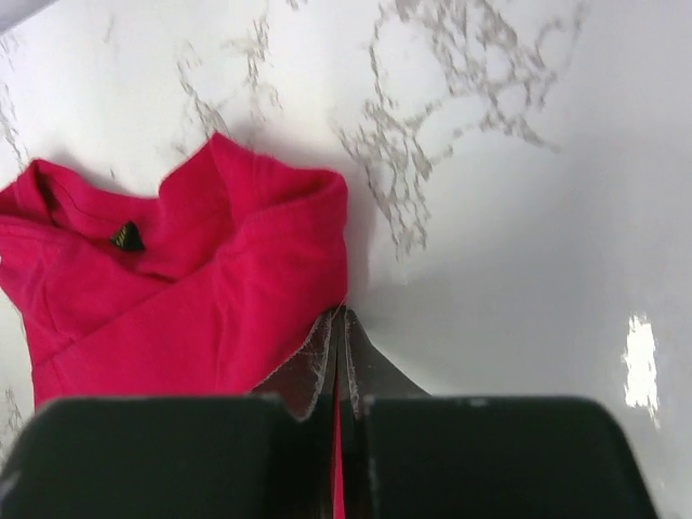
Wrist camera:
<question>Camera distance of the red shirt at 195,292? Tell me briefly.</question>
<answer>Looks like 17.7 centimeters.</answer>
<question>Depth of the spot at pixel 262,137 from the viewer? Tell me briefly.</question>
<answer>16.2 centimeters from the camera.</answer>
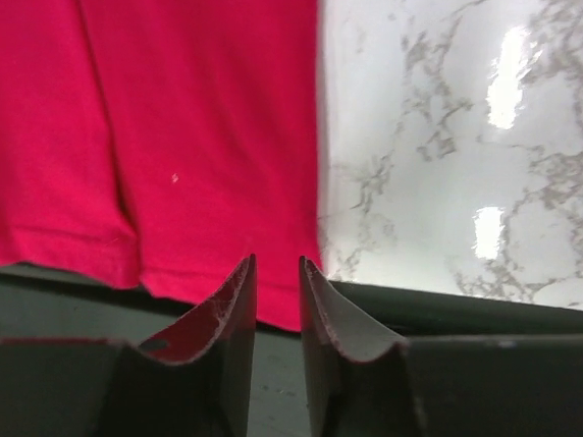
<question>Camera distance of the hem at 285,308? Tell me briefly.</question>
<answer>Looks like 18.5 centimeters.</answer>
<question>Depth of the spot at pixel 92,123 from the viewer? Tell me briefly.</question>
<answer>17.8 centimeters from the camera.</answer>
